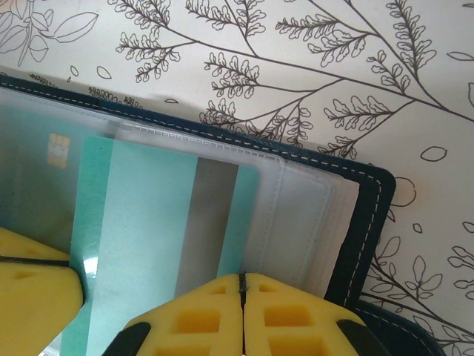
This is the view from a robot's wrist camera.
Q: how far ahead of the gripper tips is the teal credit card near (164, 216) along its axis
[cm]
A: 0.8 cm.
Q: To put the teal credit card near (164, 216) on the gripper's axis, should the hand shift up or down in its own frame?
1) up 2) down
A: 1
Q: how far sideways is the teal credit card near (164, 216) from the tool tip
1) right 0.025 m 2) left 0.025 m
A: 2
